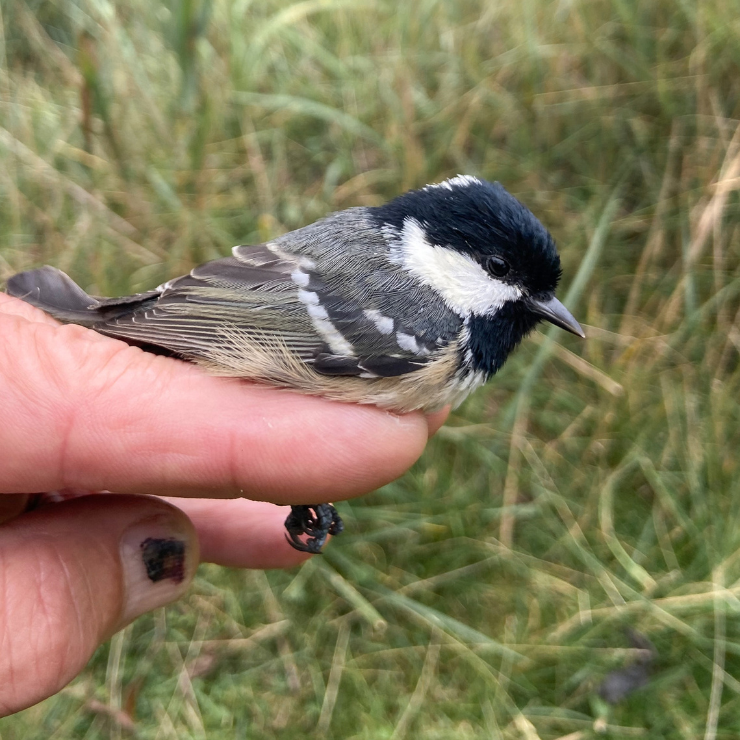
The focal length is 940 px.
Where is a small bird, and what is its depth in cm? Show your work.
Pixel: (349, 304)
Edges: (15, 295), (557, 282)
Apparent size = √((557 - 15)² + (295 - 282)²) = 542 px
Physical size ≈ 9.3 cm
Depth = focal length · physical size / apparent size = 940 · 9.3 / 542 = 16.1 cm
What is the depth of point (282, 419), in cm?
14.7
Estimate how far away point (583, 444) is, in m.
0.221
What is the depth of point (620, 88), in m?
0.234
